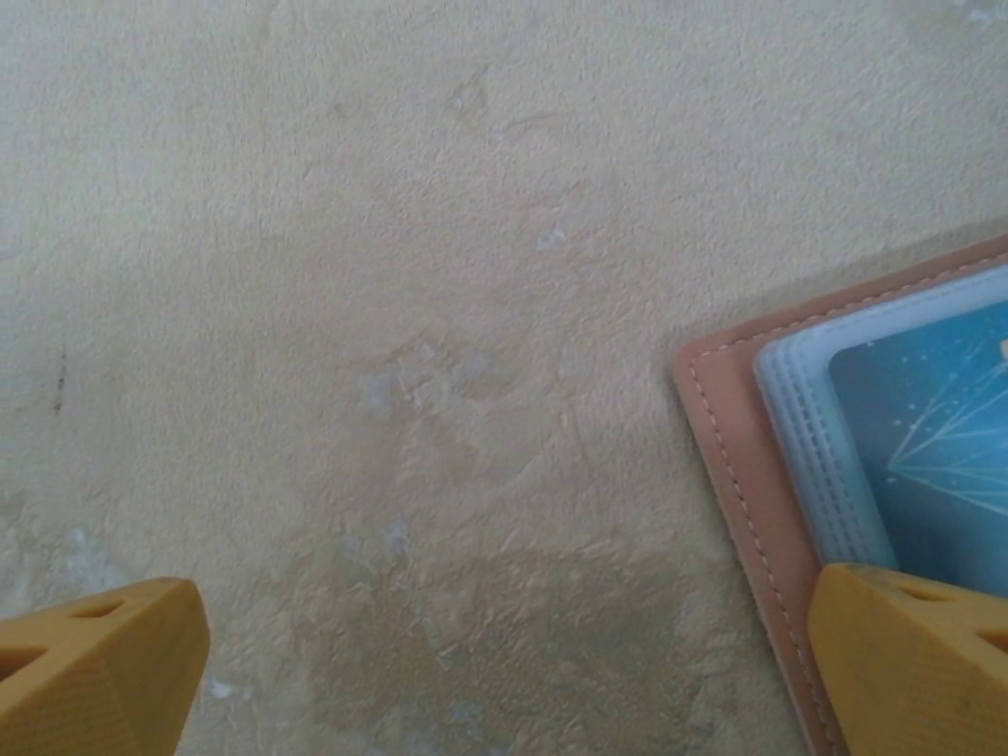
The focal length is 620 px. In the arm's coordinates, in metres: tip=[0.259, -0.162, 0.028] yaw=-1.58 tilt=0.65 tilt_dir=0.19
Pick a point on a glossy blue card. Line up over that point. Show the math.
Glossy blue card: at (922, 392)
Where the gripper would land: (515, 583)
Gap right in the image: about 0.063 m
Gap up in the image: about 0.031 m
Image right, in the arm's axes = (cos(yaw), sin(yaw)) = (cos(-1.58), sin(-1.58)) = (-0.009, -1.000)
Image up, in the arm's axes = (-sin(yaw), cos(yaw)) = (1.000, -0.009)
Move = gap right * image right + gap up * image up = 0.063 * (-0.009, -1.000) + 0.031 * (1.000, -0.009) = (0.030, -0.063) m
New position = tip + move = (0.259, -0.162) + (0.030, -0.063) = (0.289, -0.225) m
Length of the move = sqrt(0.030^2 + (-0.063)^2) = 0.070 m
Already lined up (within 0.02 m)? 0.070 >= 0.02, so no
